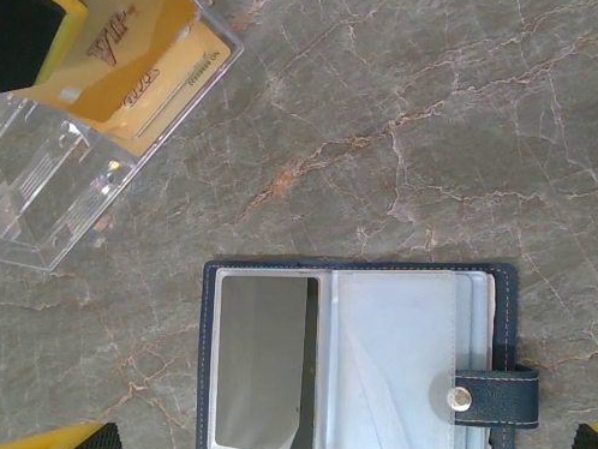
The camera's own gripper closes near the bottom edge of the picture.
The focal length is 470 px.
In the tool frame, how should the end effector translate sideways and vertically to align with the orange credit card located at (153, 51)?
9.9 cm to the left, 6.8 cm up.
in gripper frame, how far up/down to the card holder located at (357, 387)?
6.7 cm down.
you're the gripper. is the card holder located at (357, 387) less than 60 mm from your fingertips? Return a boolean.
False
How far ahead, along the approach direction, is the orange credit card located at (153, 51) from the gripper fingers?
19.7 cm.
